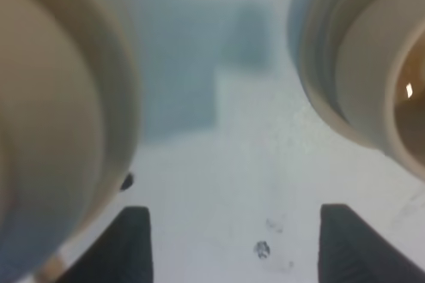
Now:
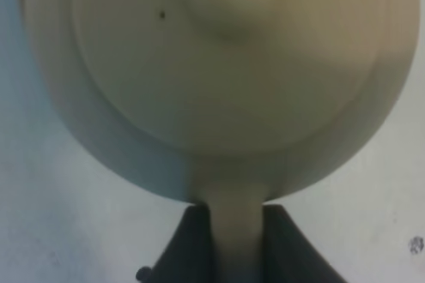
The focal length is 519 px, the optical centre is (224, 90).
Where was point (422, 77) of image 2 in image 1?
[199, 96]
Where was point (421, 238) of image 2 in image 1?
[264, 242]
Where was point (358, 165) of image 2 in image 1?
[174, 197]
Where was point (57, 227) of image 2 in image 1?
out of view
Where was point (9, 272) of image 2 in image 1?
out of view
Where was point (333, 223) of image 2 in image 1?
[174, 258]
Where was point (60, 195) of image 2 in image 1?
out of view
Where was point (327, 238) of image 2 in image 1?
[175, 274]
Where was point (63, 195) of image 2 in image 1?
out of view
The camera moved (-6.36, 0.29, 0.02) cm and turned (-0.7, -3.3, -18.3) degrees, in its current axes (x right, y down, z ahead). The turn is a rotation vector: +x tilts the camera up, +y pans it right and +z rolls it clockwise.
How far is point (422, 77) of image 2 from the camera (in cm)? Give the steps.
Match in image 1: (199, 96)
Lens distortion: small
Without the rotation = (199, 96) rotated by (0.7, 3.3, 18.3) degrees = (229, 86)
Disparity in x = 229 - 422 = -193 px
Pixels from centre = 229 - 224 = 5 px
Depth = (focal length × move right - pixels from centre × move ahead) / disparity = (519 × (-6.36) - 5 × 0.02) / (-193) = (-3300.84 - 0.1) / (-193) = -3300.94 / (-193) = 17.1 cm
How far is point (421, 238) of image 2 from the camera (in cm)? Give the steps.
Match in image 1: (264, 242)
Lens distortion: small
Without the rotation = (264, 242) rotated by (0.7, 3.3, 18.3) degrees = (245, 245)
Disparity in x = 245 - 421 = -176 px
Pixels from centre = 245 - 224 = 21 px
Depth = (focal length × move right - pixels from centre × move ahead) / disparity = (519 × (-6.36) - 21 × 0.02) / (-176) = (-3300.84 - 0.42) / (-176) = -3301.26 / (-176) = 18.8 cm
